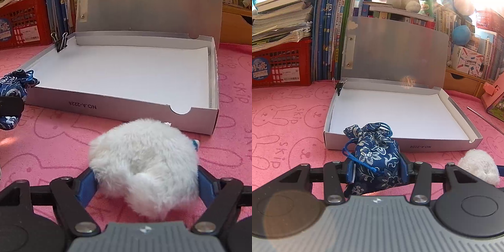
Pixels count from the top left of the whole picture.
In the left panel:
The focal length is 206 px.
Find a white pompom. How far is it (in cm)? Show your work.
Location: (144, 164)
Edge pixels: (91, 169), (198, 170)
Size in the image = sqrt((198 - 91)^2 + (170 - 169)^2) = 107 px
Physical size: about 6.7 cm
Distance = focal length * physical size / size in the image = 206 * 6.7 / 107 = 12.9 cm
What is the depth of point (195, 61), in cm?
33.2
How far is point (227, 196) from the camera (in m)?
0.08
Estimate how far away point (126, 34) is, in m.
0.39
